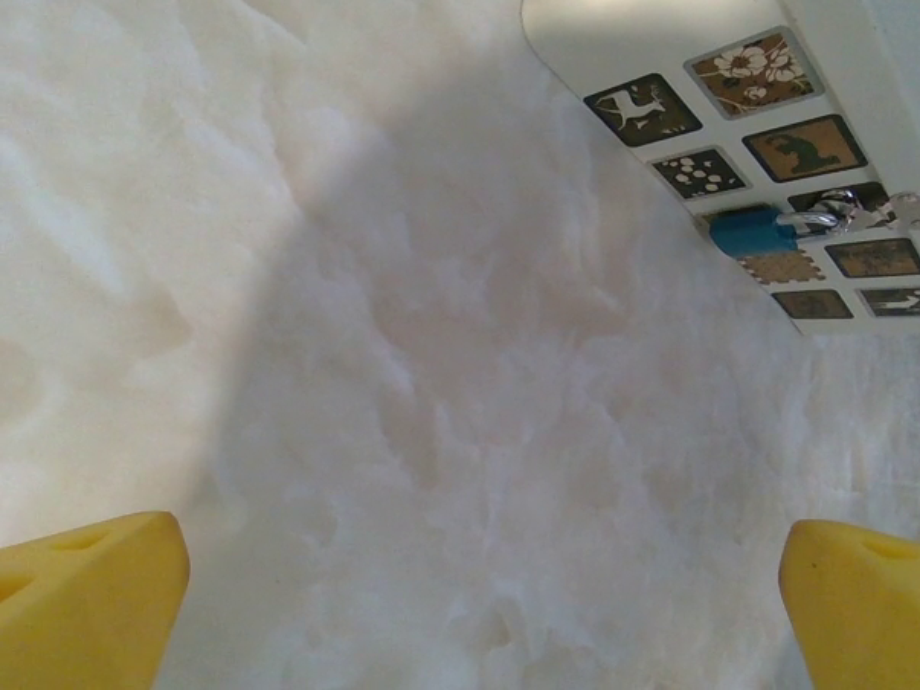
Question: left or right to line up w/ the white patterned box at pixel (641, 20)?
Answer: right

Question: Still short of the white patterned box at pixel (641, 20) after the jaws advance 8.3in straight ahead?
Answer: no

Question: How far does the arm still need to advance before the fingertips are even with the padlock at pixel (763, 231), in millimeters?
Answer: 145

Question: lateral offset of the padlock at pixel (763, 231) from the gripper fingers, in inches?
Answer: right by 4.1

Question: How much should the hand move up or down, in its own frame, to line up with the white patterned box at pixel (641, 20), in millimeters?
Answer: up by 76

